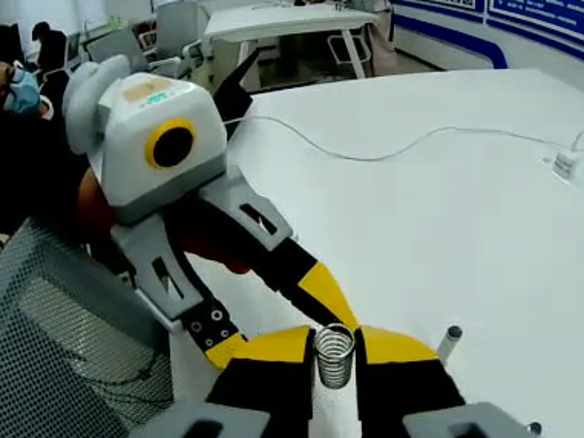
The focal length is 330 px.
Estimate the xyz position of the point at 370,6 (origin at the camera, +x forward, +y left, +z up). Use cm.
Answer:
(206.9, -57.0, 164.7)

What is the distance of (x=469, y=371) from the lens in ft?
0.72

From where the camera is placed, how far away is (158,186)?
16.0 cm

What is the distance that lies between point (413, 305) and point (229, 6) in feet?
14.71

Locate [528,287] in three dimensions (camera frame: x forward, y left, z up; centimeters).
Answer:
(26.6, -23.9, -8.1)

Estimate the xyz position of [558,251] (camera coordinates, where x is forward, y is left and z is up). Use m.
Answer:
(0.285, -0.309, -0.052)

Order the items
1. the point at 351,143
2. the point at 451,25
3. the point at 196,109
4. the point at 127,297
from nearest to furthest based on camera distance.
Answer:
the point at 196,109, the point at 127,297, the point at 351,143, the point at 451,25

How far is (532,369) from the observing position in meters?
0.20

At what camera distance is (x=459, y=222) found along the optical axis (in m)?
0.35

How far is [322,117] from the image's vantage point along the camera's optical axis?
0.60 meters

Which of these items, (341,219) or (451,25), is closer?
(341,219)

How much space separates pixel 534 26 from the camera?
5.286 ft

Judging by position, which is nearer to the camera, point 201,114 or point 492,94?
point 201,114

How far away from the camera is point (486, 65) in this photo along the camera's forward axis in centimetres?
232.2

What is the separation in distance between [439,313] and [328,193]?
0.21 metres

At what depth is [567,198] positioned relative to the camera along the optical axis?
1.139 feet

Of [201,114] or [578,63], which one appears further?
[578,63]

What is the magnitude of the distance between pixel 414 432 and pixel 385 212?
1.142 feet

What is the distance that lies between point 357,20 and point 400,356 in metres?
2.25

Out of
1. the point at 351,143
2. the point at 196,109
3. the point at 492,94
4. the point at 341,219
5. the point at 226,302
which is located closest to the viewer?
the point at 196,109

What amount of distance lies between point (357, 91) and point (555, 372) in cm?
67.5

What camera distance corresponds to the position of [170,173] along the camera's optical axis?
0.16 metres

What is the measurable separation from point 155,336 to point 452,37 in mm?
3515
